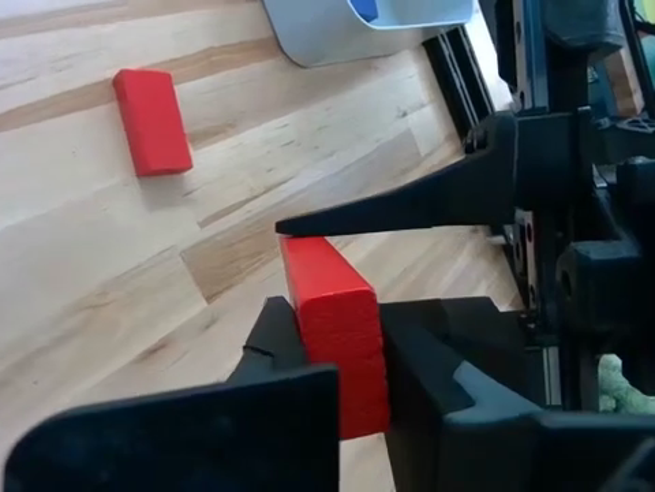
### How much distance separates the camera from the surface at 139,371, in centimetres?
24.8 centimetres

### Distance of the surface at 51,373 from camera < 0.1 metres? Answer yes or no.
no

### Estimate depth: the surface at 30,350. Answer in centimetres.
21.6 centimetres

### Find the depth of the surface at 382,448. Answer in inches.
14.3 inches

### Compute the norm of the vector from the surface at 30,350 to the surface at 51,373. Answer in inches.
0.6 inches

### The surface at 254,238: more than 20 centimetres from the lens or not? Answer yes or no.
yes

